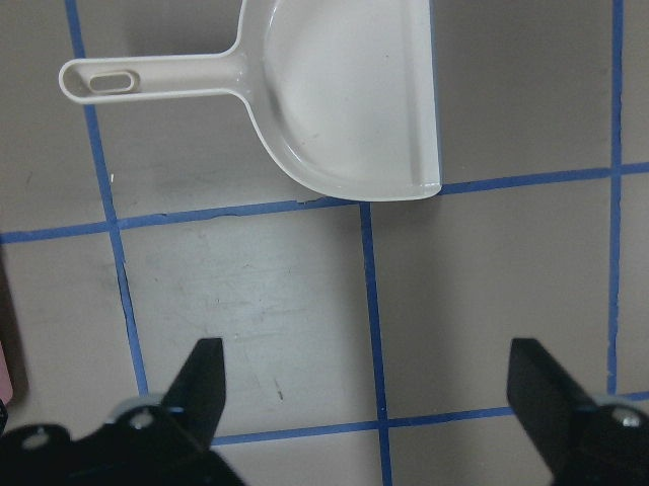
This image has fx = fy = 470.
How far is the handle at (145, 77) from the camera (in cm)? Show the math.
Actual span ≈ 14.1 cm
Opposite edges: (59, 82), (244, 73)
Span in the image = √((244 - 59)² + (82 - 73)²) = 185 px
Distance = focal length × actual span / span in the image = 470 × 14.1 / 185 = 35.8 cm
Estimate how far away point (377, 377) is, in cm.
46.5
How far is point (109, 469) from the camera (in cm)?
8.3
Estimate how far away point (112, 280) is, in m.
0.448
